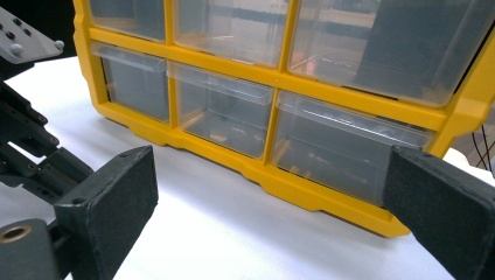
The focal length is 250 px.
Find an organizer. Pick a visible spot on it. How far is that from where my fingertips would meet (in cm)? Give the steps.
Where the fingertips would meet: pixel (266, 154), depth ~ 11.2 cm
Organizer: pixel (283, 86), depth ~ 20.9 cm
Forward = object depth - fingertip depth = 20.9 - 11.2 = 9.7 cm
Right of the fingertips ~ 2.1 cm
Down from the fingertips ~ -5.0 cm
Distance = sqrt(forward**2 + right**2 + down**2) = sqrt(9.7**2 + 2.1**2 + (-5.0)**2) = 11.1 cm
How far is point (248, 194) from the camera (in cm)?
25.3
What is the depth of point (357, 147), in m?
0.21
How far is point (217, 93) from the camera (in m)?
0.26
